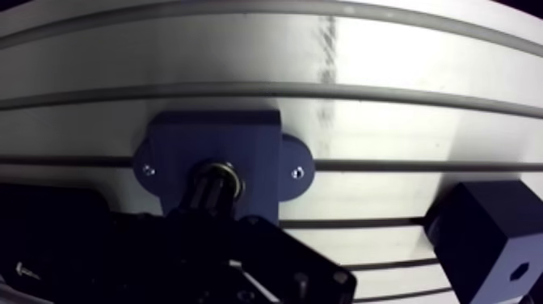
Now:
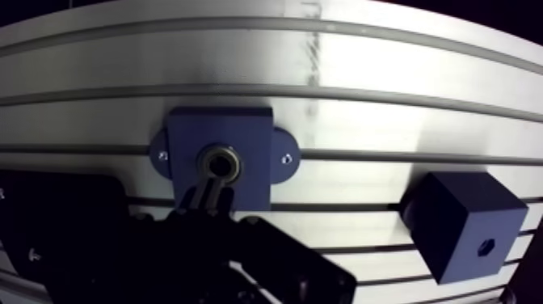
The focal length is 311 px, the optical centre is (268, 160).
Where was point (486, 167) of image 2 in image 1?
[522, 175]
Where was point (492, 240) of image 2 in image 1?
[526, 263]
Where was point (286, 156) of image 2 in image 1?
[297, 169]
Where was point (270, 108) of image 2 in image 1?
[277, 111]
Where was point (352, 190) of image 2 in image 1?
[373, 204]
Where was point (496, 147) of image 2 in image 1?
[532, 153]
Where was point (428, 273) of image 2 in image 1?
[448, 286]
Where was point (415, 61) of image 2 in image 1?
[451, 54]
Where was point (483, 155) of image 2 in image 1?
[520, 162]
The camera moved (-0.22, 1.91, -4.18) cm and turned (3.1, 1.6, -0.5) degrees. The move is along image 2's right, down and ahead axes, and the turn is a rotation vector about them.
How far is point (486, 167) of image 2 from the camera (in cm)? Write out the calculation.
Match in image 1: (522, 175)
Lens distortion: too large to triangulate
Depth by eye ≈ 25.2 cm
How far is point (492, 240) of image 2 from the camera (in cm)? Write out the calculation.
Match in image 1: (526, 263)
Lens distortion: too large to triangulate
Depth by eye ≈ 20.6 cm
